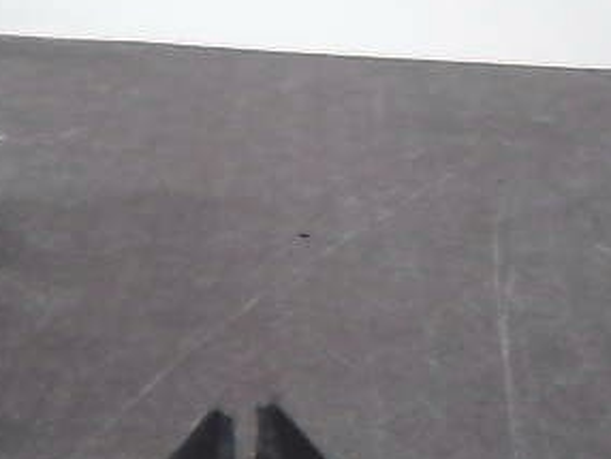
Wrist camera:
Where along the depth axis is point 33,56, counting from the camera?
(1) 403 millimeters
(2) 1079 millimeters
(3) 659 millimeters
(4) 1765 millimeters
3
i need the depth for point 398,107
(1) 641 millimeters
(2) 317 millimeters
1
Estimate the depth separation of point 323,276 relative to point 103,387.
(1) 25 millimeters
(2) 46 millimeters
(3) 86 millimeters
3
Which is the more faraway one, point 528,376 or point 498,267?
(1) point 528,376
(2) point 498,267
2
